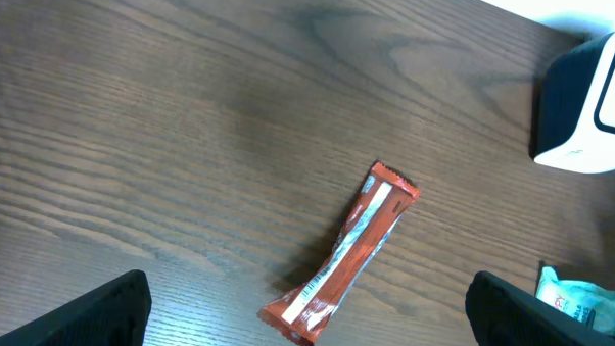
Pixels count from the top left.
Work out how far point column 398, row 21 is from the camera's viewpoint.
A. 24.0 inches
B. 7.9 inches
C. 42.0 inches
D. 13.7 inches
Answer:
D
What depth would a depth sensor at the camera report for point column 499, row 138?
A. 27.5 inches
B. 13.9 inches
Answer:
B
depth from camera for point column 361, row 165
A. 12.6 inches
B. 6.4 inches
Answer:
A
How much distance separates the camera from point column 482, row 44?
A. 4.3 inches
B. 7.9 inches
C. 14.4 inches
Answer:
C
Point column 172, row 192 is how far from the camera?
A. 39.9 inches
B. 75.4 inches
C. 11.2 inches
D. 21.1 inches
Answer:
C
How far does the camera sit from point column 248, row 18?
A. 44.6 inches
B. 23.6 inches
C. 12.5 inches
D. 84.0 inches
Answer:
C
